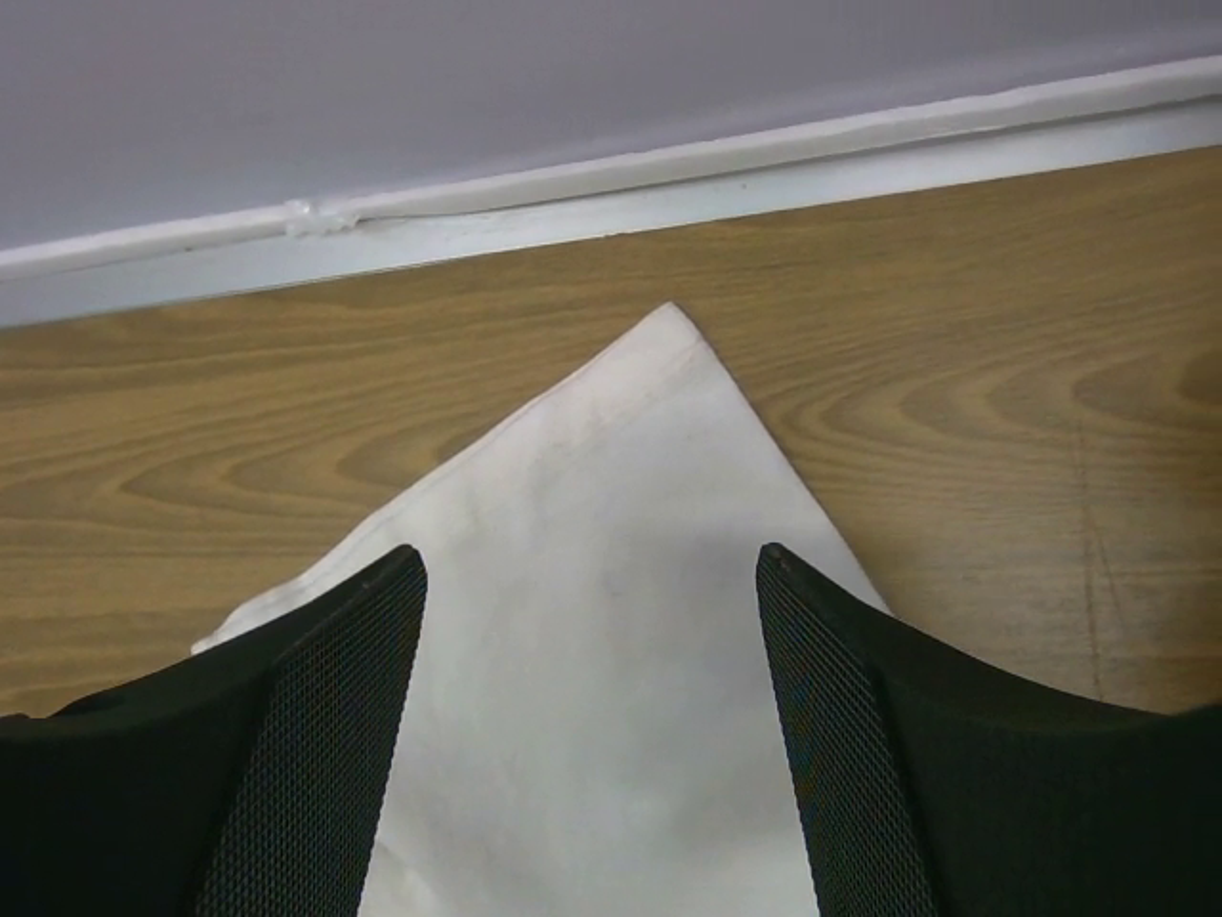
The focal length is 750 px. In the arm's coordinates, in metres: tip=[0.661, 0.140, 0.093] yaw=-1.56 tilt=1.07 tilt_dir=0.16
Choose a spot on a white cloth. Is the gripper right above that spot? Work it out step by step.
White cloth: pixel (592, 768)
Spot straight below the gripper: (659, 570)
Gap right in the picture ≈ -0.021 m
Gap up in the picture ≈ -0.055 m
Picture right, in the arm's axes = (cos(yaw), sin(yaw)) = (cos(-1.56), sin(-1.56)) = (0.011, -1.000)
Picture up, in the arm's axes = (-sin(yaw), cos(yaw)) = (1.000, 0.011)
Move = gap right · picture right + gap up · picture up = -0.021 · (0.011, -1.000) + (-0.055) · (1.000, 0.011) = (-0.055, 0.020) m
New position = tip + move = (0.661, 0.140) + (-0.055, 0.020) = (0.606, 0.160) m
Length of the move = √((-0.055)² + 0.020²) = 0.059 m
Lined up (within 0.02 m)? 0.059 ≥ 0.02, so no
